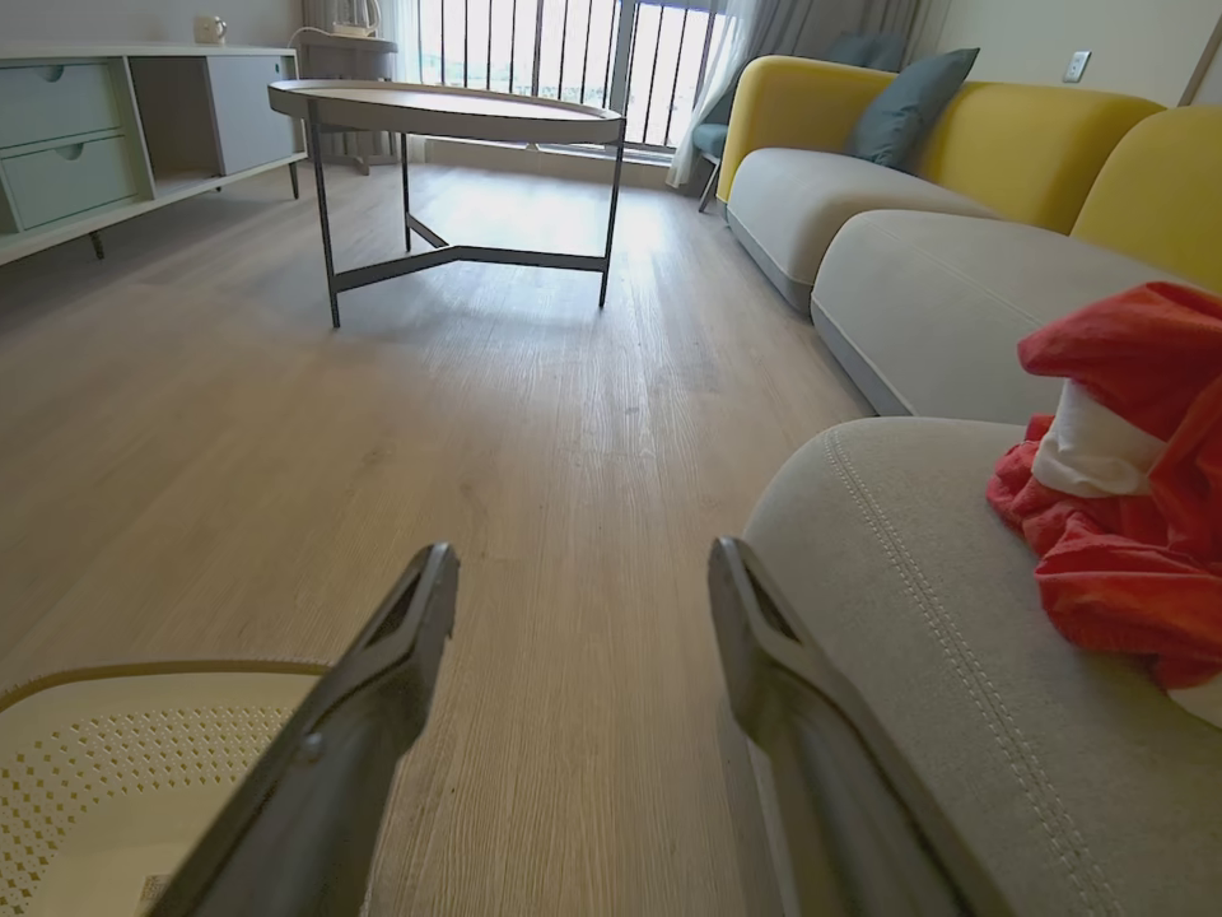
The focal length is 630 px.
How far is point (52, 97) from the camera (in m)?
1.31
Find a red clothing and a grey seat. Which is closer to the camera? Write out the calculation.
Red clothing: pixel (1202, 508), depth: about 26.1 cm
Grey seat: pixel (948, 661), depth: about 31.9 cm
Depths: 26.1 < 31.9
Closer to the camera: red clothing
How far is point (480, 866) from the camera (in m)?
0.52
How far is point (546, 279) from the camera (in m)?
1.90
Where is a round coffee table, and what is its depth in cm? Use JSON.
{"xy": [444, 107], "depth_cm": 127.8}
